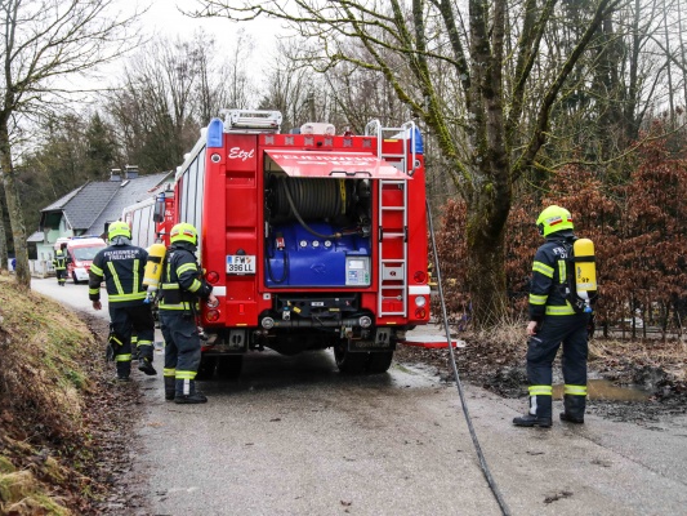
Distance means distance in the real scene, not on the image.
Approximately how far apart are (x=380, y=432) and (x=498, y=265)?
648cm

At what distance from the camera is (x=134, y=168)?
5709 cm

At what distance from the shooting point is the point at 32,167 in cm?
2267

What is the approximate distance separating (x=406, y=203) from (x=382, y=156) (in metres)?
0.60

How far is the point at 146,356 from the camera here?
9.46 meters

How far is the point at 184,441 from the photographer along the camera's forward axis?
625cm

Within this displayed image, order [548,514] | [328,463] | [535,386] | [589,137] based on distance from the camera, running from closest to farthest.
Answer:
[548,514] < [328,463] < [535,386] < [589,137]

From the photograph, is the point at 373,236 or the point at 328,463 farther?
the point at 373,236

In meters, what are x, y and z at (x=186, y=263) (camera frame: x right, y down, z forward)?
(-1.59, 0.06, 7.78)

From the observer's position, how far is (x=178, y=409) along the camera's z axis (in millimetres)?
7611

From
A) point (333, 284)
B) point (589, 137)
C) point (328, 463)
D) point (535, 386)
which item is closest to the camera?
point (328, 463)

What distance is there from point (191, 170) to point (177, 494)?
5.59 meters

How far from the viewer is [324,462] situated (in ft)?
17.9

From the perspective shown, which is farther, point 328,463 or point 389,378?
point 389,378

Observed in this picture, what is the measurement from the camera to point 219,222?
313 inches

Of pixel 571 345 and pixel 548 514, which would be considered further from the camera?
pixel 571 345

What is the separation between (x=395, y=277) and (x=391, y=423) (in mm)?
2183

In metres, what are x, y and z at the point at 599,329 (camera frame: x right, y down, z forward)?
(4.46, 1.24, 13.26)

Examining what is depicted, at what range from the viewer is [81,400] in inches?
294

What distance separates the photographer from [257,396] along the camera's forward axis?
26.8 ft

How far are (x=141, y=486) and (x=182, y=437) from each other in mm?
1333

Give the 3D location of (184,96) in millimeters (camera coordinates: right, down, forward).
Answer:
(-10527, -10747, 51151)

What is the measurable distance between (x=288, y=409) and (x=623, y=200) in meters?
8.21
